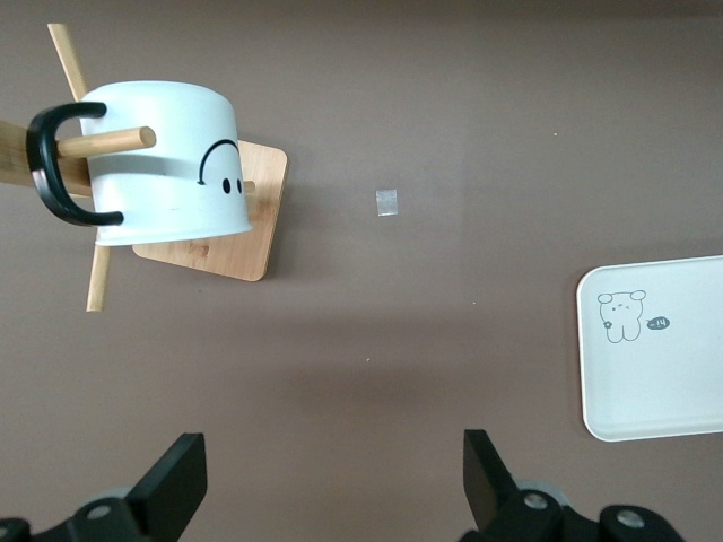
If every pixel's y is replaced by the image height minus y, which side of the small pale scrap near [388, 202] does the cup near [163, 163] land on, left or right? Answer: Left.
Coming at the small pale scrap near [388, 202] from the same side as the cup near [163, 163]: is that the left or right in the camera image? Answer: Left.
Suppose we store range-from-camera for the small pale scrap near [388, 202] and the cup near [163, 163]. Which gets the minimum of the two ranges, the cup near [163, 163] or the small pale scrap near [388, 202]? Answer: The cup.
